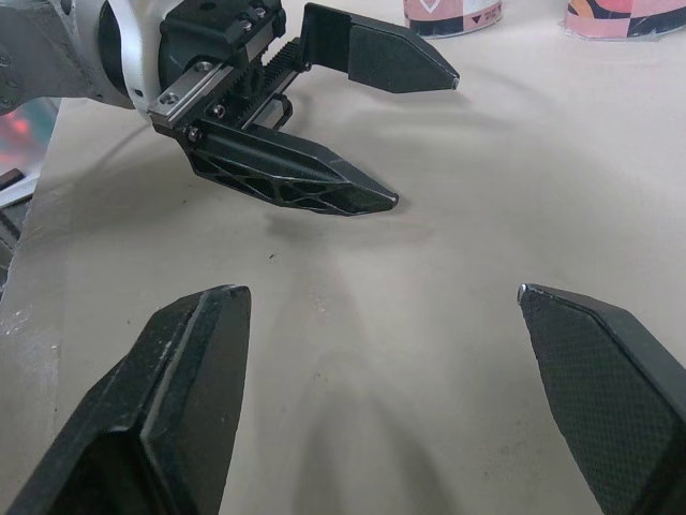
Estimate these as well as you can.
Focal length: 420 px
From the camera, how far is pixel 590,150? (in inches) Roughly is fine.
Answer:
About 6 in from the camera.
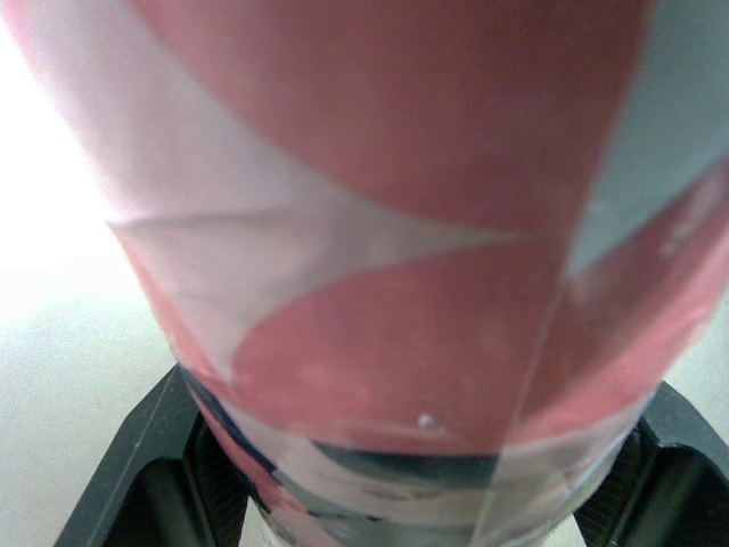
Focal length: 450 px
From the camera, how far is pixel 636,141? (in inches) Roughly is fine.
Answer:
About 3 in from the camera.
